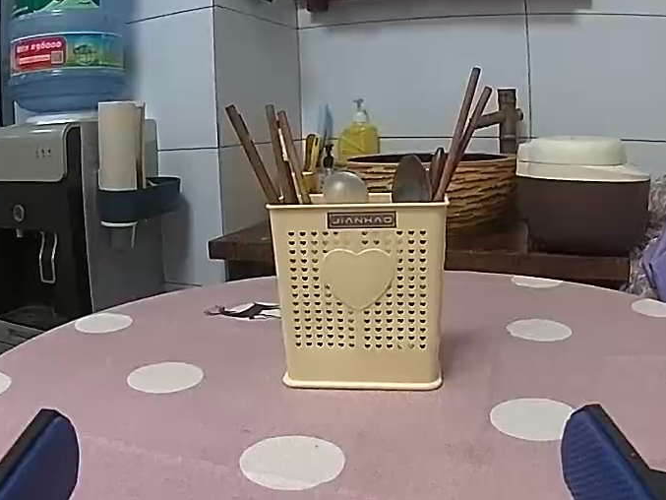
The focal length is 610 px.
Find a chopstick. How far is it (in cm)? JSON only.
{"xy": [239, 126], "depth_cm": 46.8}
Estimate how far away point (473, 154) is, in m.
1.404
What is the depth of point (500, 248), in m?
1.004
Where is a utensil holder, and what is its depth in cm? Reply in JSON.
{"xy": [359, 273], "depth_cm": 47.2}
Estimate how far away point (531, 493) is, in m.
0.327
